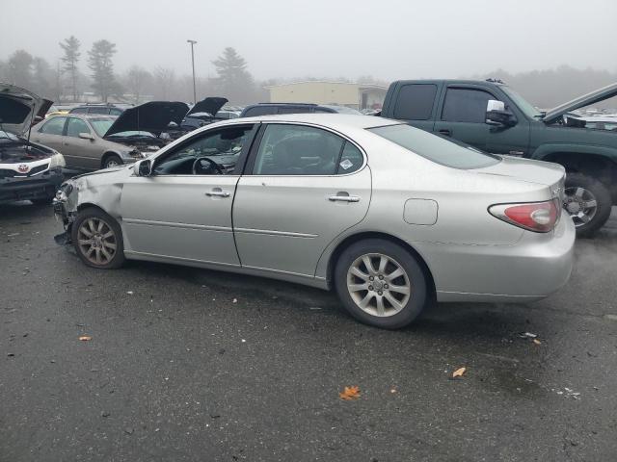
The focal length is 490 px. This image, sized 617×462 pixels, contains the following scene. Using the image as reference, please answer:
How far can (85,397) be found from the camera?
2.86 meters

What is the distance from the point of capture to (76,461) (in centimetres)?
235

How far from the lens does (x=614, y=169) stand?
231 inches

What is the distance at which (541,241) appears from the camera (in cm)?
317

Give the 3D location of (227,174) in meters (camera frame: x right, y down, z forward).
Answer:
(-0.69, -0.48, 4.16)

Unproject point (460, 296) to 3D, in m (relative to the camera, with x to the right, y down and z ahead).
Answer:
(1.04, 0.45, 3.38)

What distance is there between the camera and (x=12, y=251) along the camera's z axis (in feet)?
19.0

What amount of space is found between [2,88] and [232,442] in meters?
6.86

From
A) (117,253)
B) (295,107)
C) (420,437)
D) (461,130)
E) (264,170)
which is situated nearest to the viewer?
(420,437)

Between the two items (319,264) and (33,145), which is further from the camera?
(33,145)

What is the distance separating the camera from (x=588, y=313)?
3.93 meters

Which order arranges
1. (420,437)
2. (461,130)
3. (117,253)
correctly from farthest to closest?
(461,130) > (117,253) > (420,437)

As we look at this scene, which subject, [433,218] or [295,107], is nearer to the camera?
[433,218]

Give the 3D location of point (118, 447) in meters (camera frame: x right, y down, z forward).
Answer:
(-0.94, 1.07, 2.44)

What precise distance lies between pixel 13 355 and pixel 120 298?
1065 millimetres

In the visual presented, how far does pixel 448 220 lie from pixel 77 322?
2.88 m

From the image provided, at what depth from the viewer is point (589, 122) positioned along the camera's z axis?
698cm

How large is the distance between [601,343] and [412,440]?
1809mm

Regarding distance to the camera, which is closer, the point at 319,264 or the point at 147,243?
the point at 319,264

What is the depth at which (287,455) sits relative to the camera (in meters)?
2.37

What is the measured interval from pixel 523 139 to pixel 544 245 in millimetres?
3398

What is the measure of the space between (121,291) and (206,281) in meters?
0.76

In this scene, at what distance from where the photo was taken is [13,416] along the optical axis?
2693 millimetres
